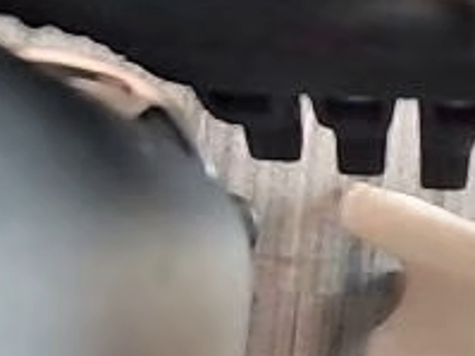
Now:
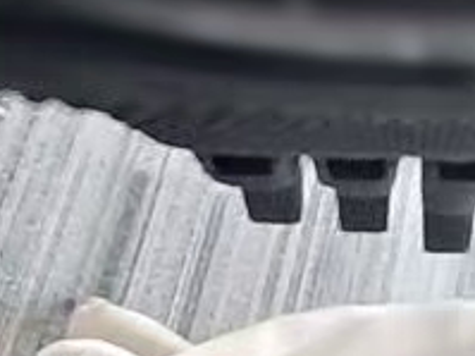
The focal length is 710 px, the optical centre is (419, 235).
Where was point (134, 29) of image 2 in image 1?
on the gripper
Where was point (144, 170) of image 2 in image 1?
hidden
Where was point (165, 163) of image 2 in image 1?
hidden
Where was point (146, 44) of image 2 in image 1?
on the gripper
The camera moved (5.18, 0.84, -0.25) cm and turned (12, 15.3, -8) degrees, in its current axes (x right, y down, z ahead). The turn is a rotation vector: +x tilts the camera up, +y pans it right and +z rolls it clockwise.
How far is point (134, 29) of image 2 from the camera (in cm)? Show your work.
In image 1: it moves with the camera, so can't triangulate
Depth by eye ≈ 6.1 cm
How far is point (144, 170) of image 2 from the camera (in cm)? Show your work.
In image 1: hidden, so can't triangulate
Depth by eye ≈ 62.5 cm
